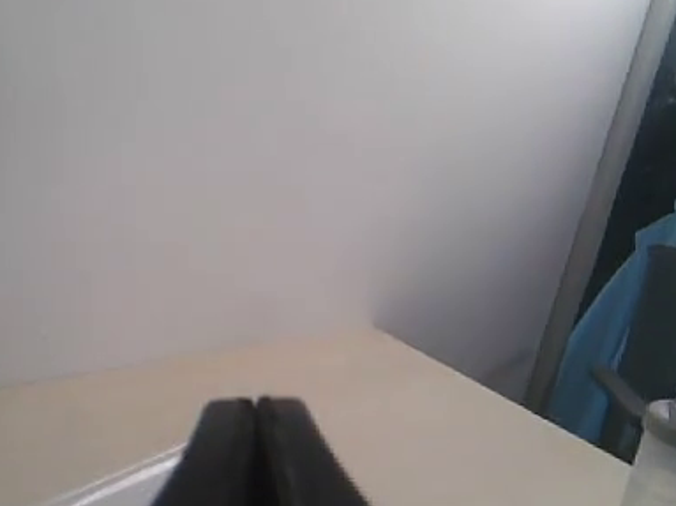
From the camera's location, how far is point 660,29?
1571mm

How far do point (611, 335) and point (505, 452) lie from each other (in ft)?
2.657

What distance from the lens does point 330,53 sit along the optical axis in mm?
1024

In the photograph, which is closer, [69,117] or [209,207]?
[69,117]

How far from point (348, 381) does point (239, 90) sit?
1.247 feet

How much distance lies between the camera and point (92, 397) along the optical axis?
34.41 inches

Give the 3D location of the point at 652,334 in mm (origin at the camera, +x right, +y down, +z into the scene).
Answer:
(583, 151, 1719)

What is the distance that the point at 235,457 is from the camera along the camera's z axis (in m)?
0.097

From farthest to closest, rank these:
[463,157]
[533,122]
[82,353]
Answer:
1. [533,122]
2. [463,157]
3. [82,353]

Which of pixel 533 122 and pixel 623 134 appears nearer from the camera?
pixel 533 122

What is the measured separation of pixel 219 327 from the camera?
3.444 ft

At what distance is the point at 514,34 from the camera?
50.84 inches

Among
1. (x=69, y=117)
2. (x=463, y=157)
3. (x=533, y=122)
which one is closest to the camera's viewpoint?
(x=69, y=117)

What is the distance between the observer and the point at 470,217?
138.0 cm

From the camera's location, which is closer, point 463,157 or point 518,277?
point 463,157

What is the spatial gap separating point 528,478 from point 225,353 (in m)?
0.372

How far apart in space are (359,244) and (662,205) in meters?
0.953

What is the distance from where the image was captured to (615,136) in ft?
5.353

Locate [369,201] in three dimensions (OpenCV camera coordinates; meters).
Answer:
(0.042, -0.069, 1.180)

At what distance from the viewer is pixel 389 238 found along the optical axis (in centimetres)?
124.2

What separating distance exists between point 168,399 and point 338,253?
1.150 feet

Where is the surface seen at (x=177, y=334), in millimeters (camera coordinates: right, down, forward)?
(-186, 95, 998)

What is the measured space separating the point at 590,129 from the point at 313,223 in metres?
0.672
